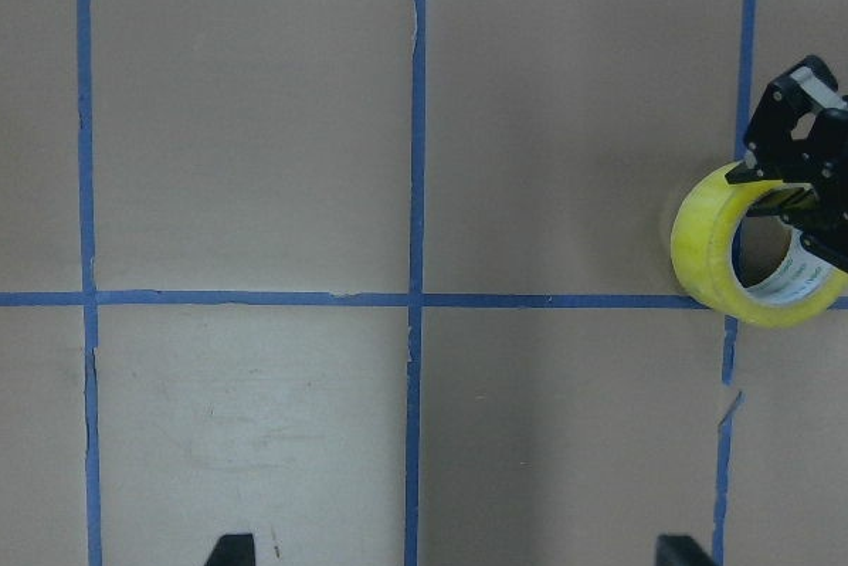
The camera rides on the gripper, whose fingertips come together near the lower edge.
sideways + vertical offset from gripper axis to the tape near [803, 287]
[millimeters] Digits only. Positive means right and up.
(+267, +43)
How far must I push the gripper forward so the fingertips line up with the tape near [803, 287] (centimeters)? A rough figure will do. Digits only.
31
